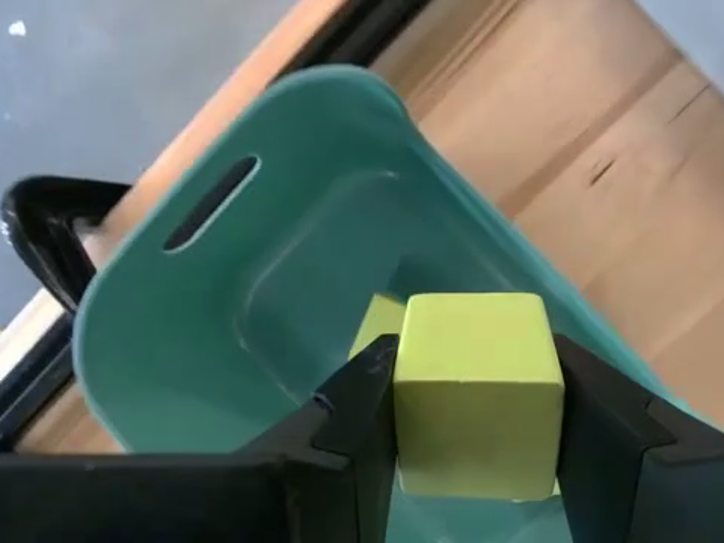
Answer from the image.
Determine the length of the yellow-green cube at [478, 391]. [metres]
close to 0.040 m
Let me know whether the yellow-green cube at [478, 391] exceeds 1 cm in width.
Yes.
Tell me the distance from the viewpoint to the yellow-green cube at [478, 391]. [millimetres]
About 81 mm.
